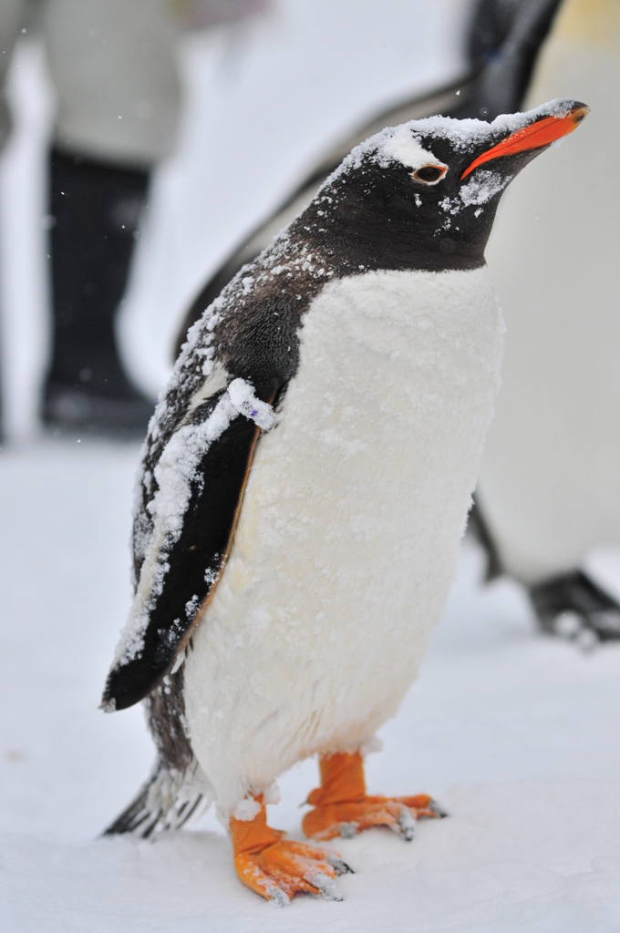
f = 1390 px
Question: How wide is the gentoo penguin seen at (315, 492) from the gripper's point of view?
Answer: 26.9 centimetres

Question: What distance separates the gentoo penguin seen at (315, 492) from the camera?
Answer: 113.1 centimetres

